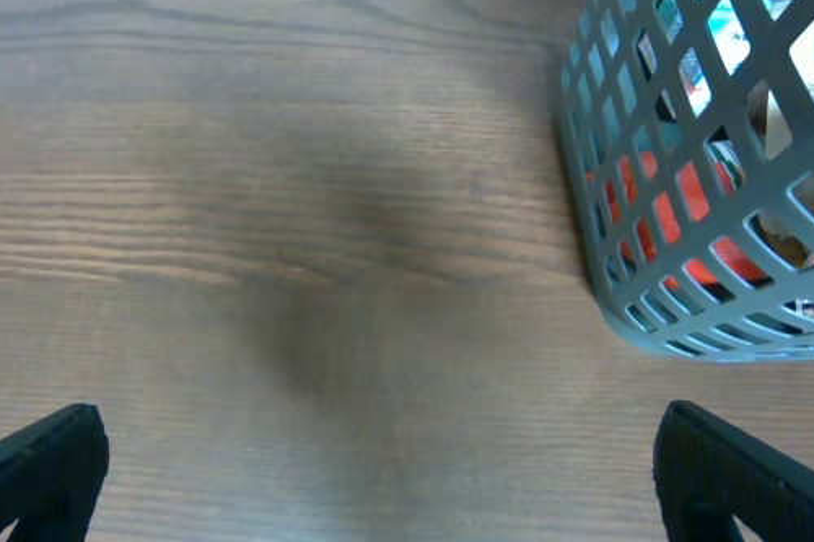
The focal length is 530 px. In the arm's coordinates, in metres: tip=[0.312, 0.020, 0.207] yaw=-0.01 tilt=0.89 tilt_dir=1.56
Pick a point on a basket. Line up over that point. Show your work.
Basket: at (715, 127)
Where the gripper would land: (350, 476)
Offset right in the picture: about 0.128 m
Offset up in the picture: about 0.108 m
Picture right, in the arm's axes = (cos(yaw), sin(yaw)) = (cos(-0.01), sin(-0.01)) = (1.000, -0.010)
Picture up, in the arm's axes = (-sin(yaw), cos(yaw)) = (0.010, 1.000)
Move = offset right * picture right + offset up * picture up = 0.128 * (1.000, -0.010) + 0.108 * (0.010, 1.000) = (0.129, 0.107) m
New position = tip + move = (0.312, 0.020) + (0.129, 0.107) = (0.441, 0.127) m
Length of the move = sqrt(0.129^2 + 0.107^2) = 0.168 m
Lined up before the move (within 0.02 m)? 0.168 >= 0.02, so no
